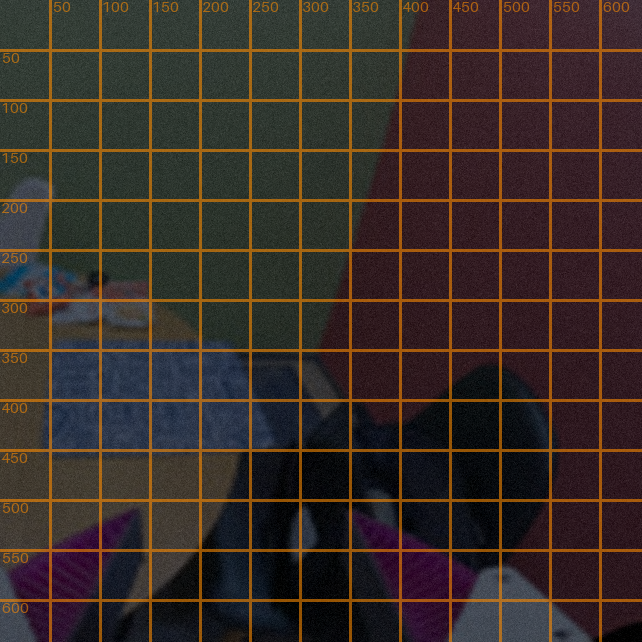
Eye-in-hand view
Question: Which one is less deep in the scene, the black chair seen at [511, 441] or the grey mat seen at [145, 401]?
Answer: The grey mat, it seems.

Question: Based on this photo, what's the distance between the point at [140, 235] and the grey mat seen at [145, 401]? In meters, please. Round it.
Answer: They're about 1.1 meters apart.

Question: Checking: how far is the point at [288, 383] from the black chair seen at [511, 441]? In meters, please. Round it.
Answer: Close to 1.3 meters.

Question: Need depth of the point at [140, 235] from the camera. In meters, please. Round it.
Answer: It's about 1.5 meters away.

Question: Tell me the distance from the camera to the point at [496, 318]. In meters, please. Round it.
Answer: About 1.2 meters from the camera.

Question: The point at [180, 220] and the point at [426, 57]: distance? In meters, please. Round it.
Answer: Looks like 1.2 meters.

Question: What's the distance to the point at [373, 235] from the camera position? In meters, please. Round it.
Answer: Approximately 1.8 meters.

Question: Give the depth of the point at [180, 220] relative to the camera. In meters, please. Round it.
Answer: Roughly 1.5 meters from the viewpoint.

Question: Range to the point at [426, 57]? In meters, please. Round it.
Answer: 1.4 meters from the camera.

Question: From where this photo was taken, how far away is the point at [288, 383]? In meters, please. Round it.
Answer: Looks like 2.0 meters.

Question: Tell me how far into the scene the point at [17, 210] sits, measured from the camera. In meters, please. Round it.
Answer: Its depth is about 1.0 meters.

